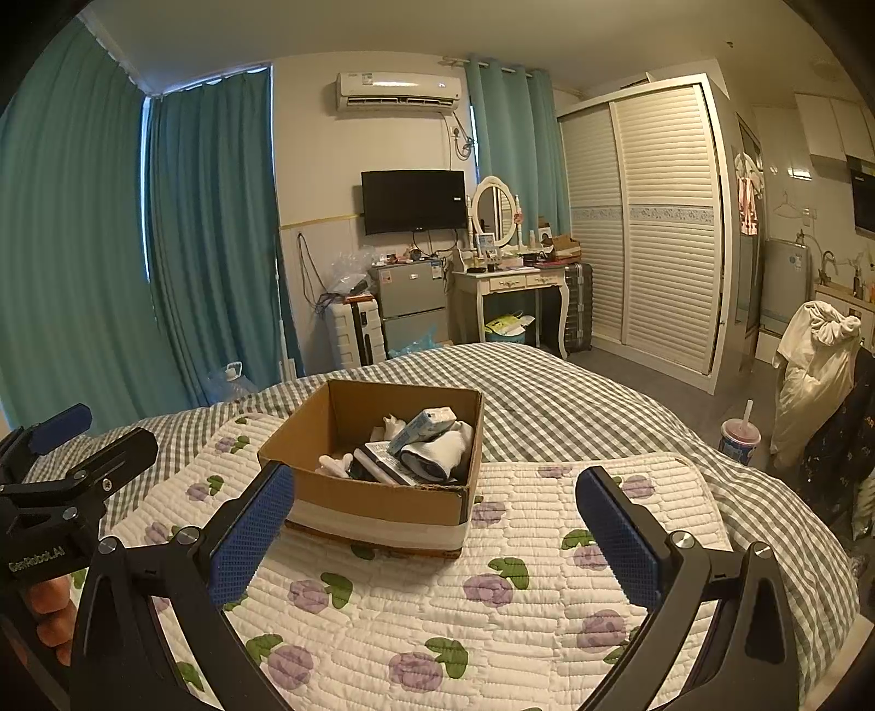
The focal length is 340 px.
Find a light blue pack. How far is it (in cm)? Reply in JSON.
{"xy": [421, 427], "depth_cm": 36.2}
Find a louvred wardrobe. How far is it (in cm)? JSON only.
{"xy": [650, 230], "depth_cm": 183.7}
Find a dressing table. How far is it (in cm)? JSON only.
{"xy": [514, 285], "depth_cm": 212.5}
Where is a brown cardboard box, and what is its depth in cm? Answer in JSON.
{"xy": [378, 498], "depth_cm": 28.1}
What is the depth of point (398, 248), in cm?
218.2
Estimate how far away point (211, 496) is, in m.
0.371
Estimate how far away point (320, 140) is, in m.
1.777
